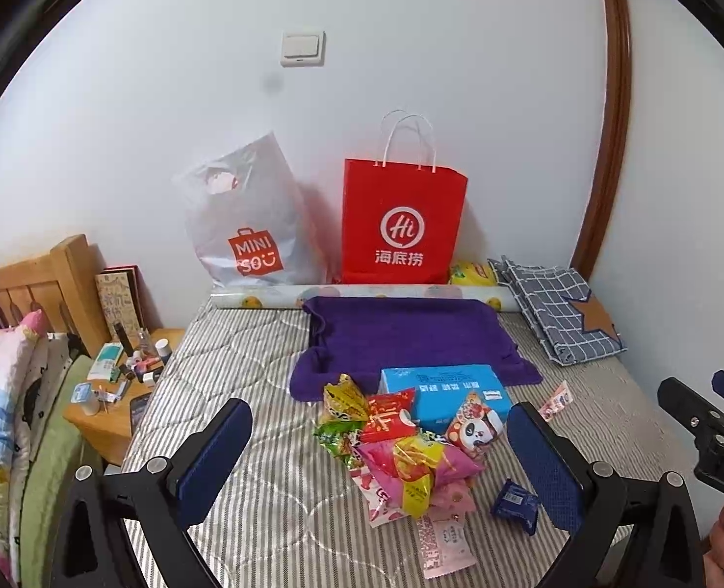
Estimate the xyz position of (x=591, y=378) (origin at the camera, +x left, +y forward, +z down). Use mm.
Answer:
(-436, 437, 154)

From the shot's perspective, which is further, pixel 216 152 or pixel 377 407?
pixel 216 152

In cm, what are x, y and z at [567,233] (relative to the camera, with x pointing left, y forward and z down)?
(-58.5, 71.4, -18.6)

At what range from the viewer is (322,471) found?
292mm

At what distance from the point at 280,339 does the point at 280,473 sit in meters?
0.252

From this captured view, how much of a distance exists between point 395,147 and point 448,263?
0.276 m

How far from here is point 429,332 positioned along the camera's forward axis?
1.741ft

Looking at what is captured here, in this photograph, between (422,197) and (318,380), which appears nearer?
(318,380)

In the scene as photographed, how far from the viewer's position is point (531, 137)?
0.578 meters

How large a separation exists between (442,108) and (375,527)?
724 mm

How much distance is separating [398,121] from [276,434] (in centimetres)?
61.1

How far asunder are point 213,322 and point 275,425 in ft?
0.892

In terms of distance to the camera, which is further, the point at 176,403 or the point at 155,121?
the point at 155,121

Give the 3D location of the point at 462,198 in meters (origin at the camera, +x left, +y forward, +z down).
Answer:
(-0.190, 0.541, -0.186)

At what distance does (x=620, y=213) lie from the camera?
0.573m

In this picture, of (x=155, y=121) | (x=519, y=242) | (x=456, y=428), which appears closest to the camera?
(x=456, y=428)

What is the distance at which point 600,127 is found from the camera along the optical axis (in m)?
0.543

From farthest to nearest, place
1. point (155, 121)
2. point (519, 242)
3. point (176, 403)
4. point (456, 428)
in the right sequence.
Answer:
1. point (519, 242)
2. point (155, 121)
3. point (176, 403)
4. point (456, 428)

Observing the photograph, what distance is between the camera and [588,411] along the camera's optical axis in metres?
0.367

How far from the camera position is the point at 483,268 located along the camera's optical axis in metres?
0.710

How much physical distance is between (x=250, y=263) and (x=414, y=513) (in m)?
0.493

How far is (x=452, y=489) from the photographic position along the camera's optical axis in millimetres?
237

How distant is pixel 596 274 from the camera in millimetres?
685
